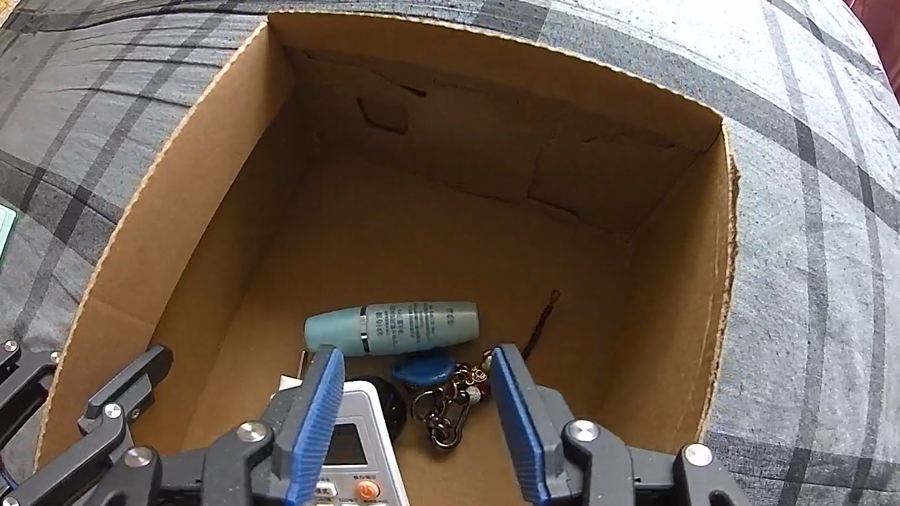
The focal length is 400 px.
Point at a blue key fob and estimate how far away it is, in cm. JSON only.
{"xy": [424, 368], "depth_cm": 19.0}
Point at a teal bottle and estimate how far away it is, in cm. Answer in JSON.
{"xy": [394, 327], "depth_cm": 18.8}
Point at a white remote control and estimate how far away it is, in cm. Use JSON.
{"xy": [365, 503], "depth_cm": 13.9}
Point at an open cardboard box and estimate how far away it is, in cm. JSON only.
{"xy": [154, 217], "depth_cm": 13.9}
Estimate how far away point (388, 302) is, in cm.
21.7
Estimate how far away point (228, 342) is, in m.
0.216
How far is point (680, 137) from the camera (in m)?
0.135
